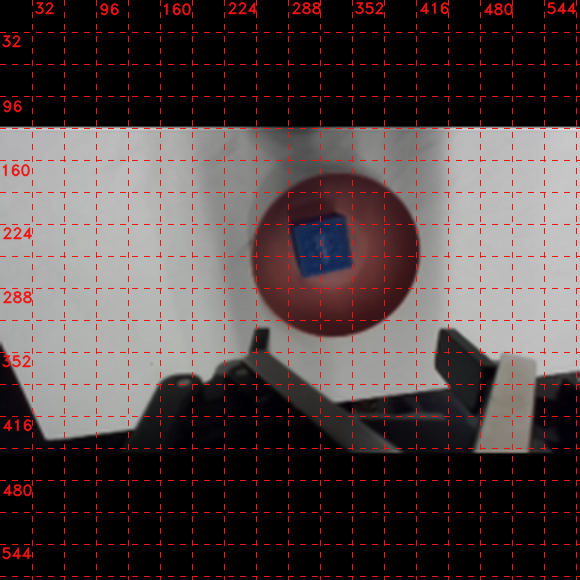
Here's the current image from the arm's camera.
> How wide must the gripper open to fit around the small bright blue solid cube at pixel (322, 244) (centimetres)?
6.0 cm.
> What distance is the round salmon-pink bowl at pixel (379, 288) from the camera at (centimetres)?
36.7 cm.
